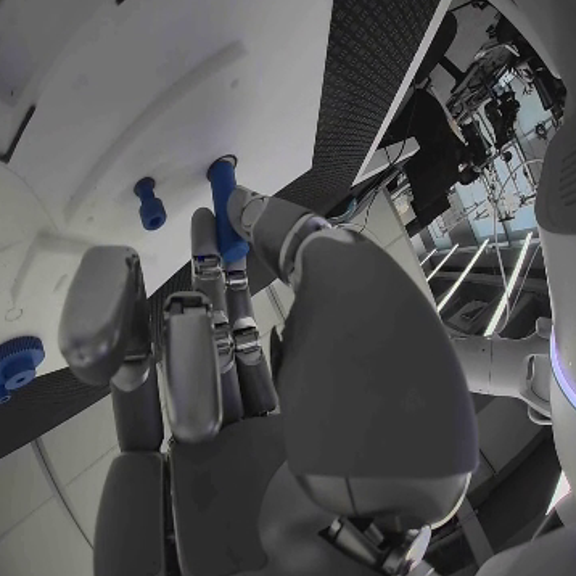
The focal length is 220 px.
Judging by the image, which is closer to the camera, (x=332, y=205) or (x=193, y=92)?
(x=193, y=92)

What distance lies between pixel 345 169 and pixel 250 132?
0.248 m

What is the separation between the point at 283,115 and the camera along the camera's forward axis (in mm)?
129

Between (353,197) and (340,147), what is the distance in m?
0.336

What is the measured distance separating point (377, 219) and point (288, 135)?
1318 mm

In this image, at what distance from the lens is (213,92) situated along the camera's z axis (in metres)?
0.082

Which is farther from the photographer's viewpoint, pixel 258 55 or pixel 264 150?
pixel 264 150

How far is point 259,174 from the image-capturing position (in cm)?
17.4

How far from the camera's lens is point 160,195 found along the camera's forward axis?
0.368 feet

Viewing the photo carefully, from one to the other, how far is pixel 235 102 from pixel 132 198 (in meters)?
0.070

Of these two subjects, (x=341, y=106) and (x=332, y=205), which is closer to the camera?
(x=341, y=106)

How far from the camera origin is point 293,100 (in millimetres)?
121

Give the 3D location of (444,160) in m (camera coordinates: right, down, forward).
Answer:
(0.888, -0.577, 0.958)

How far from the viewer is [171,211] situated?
0.133 metres

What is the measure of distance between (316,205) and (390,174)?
33.0 centimetres

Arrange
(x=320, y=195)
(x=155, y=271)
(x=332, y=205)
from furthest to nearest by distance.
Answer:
(x=332, y=205) > (x=320, y=195) > (x=155, y=271)

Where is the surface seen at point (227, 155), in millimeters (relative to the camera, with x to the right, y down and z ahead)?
(-39, -69, 126)

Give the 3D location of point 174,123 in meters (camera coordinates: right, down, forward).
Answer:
(-0.052, -0.061, 0.081)

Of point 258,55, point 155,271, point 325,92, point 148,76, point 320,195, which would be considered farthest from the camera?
point 320,195

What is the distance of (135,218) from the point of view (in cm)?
11.2

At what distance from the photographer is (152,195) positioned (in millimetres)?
95

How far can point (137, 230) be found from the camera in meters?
0.122

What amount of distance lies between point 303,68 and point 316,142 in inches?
3.85
